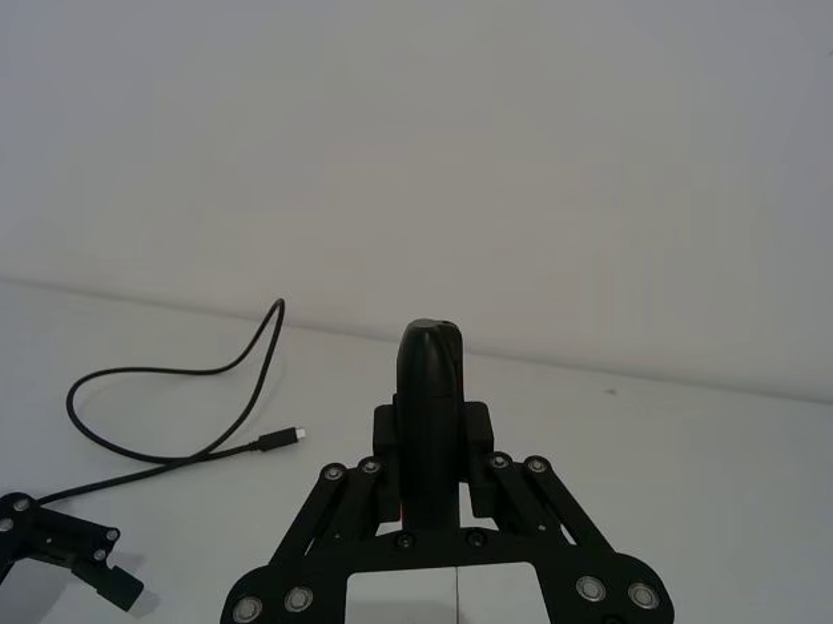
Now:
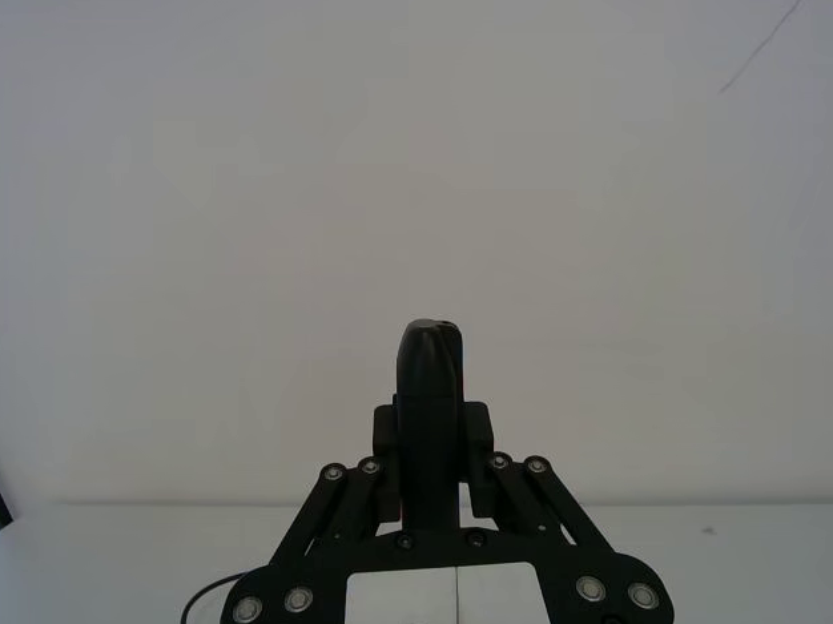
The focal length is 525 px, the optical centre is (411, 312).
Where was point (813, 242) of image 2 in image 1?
[789, 138]
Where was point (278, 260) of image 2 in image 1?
[260, 46]
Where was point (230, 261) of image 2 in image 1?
[208, 37]
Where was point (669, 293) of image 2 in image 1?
[642, 163]
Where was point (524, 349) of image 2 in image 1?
[490, 194]
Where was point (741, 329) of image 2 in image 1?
[698, 214]
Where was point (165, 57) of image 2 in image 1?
out of view
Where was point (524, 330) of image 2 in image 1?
[494, 174]
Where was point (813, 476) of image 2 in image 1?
[718, 369]
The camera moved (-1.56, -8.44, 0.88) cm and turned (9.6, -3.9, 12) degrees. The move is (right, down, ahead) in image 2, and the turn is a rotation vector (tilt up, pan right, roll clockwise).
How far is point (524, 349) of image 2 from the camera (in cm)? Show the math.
Match in image 1: (490, 194)
Lens distortion: small
Without the rotation = (490, 194) rotated by (-9.6, 3.9, -12) degrees = (507, 265)
Shift in y = 265 - 349 = -84 px
Pixels from centre = 265 - 312 = -47 px
Depth = (focal length * move down - pixels from centre * move ahead) / shift = (525 * (-8.44) - (-47) * 0.88) / (-84) = (-4431 - (-41.36)) / (-84) = -4389.64 / (-84) = 52.3 cm
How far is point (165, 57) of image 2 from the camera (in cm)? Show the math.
Match in image 1: out of view, so can't triangulate
Depth by eye ~ 49.0 cm
